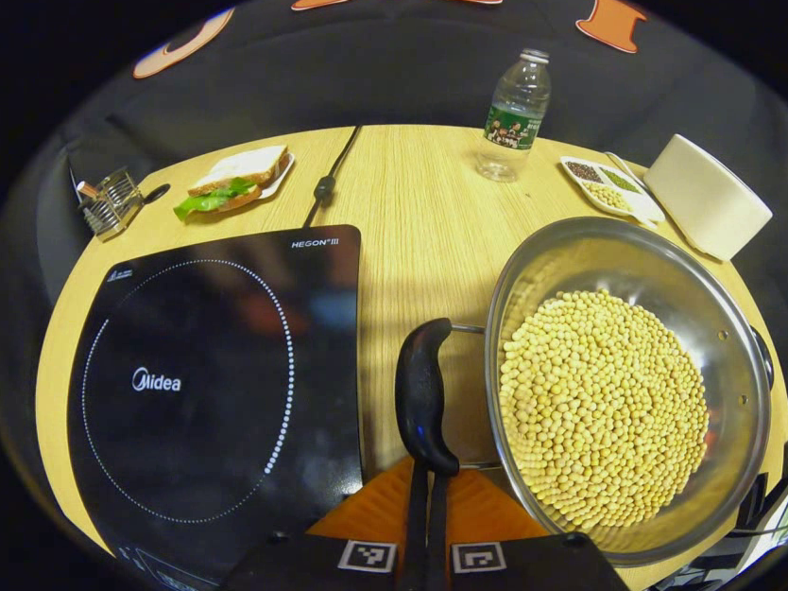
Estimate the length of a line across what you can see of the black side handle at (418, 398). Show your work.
Actual size ≈ 1.9 cm
Opposite edges: (396, 400), (443, 397)
Size in the image = √((443 − 396)² + (400 − 397)²) = 47 px
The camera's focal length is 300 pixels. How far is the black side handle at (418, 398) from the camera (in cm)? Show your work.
Distance from the camera = focal length × actual size ÷ size in the image = 300 × 1.9 ÷ 47 = 12.1 cm
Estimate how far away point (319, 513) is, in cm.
10.5
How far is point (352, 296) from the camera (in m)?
0.16
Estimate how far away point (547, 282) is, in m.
0.19
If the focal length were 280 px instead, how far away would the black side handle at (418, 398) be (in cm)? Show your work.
Distance from the camera = focal length × actual size ÷ size in the image = 280 × 1.9 ÷ 47 = 11.3 cm
